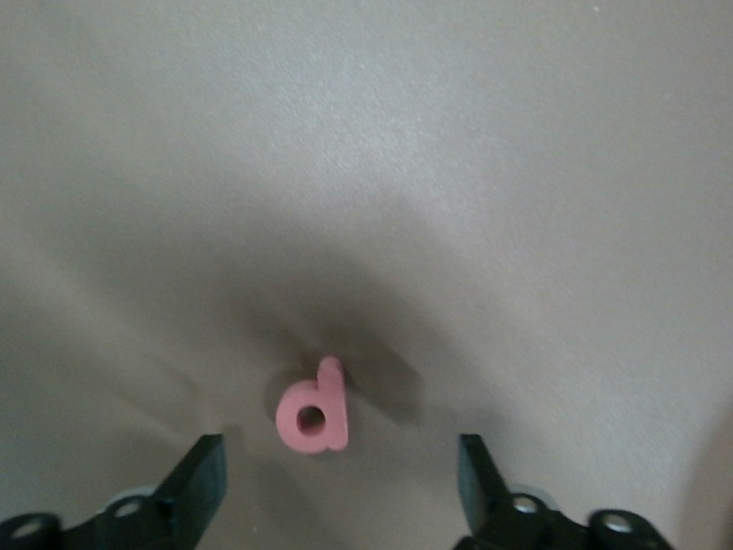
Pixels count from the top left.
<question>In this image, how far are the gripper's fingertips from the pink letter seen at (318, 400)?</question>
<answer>approximately 0.02m</answer>
